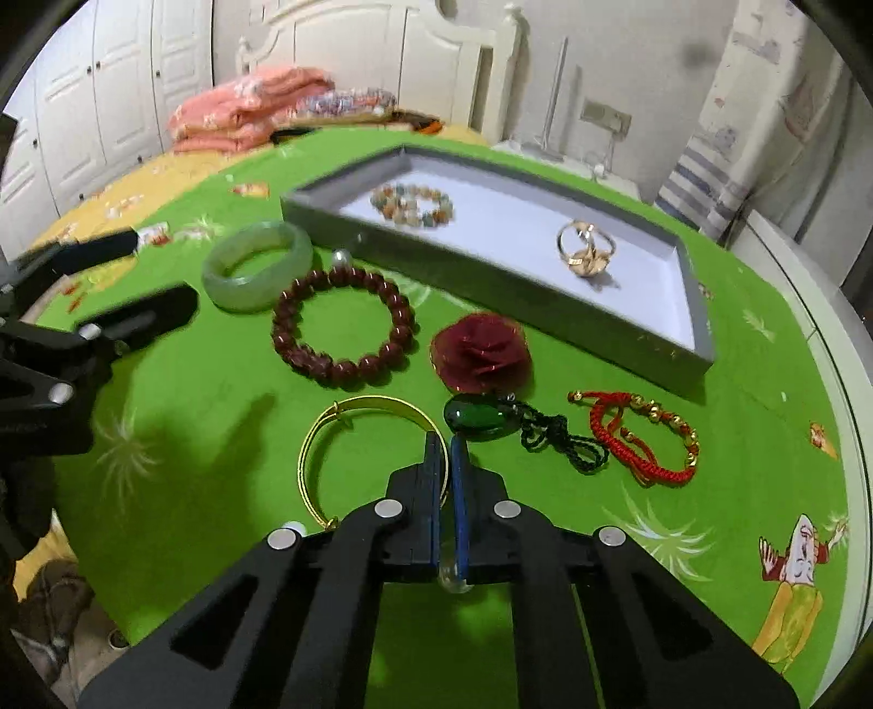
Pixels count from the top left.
Query: How long is the green pendant at its longest point?
A. 0.05 m B. 0.03 m
Result: B.
Query: is the red rose brooch over 0.07 m wide
A. No B. Yes
Result: A.
Query: Looking at the green pendant, how wide is it?
Result: 0.02 m.
Query: For this image, determine the depth of the green pendant.
A. 0.07 m B. 0.14 m
Result: B.
Query: camera to the red rose brooch distance pls
A. 0.14 m B. 0.26 m
Result: A.
